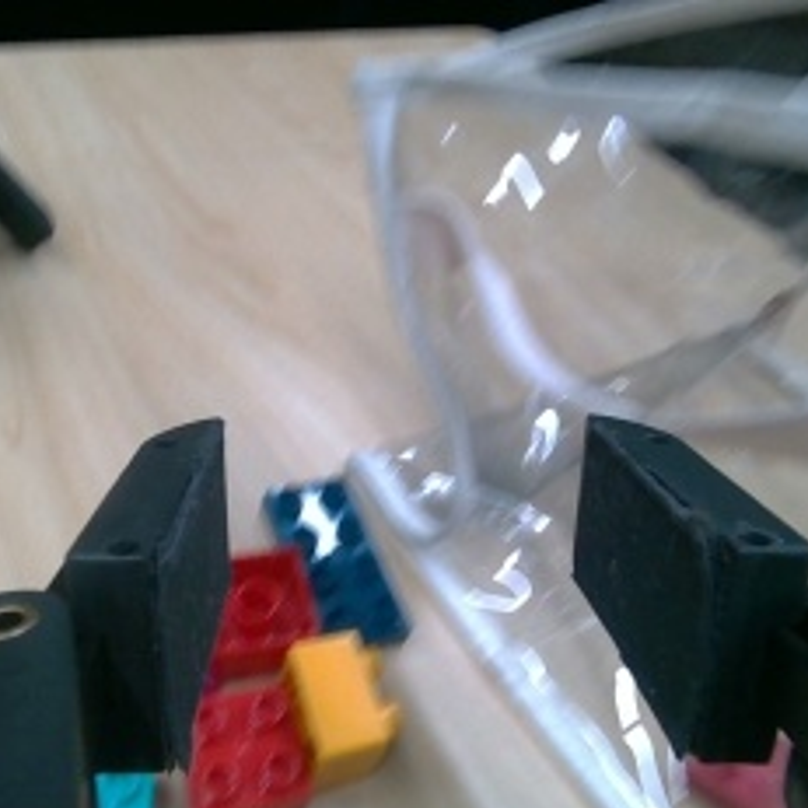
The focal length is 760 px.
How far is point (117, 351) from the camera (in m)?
0.316
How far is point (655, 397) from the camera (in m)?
0.356
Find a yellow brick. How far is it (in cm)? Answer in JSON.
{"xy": [351, 722], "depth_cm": 19.8}
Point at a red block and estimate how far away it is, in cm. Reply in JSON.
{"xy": [253, 767], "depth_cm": 19.7}
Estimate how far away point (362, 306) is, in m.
0.366
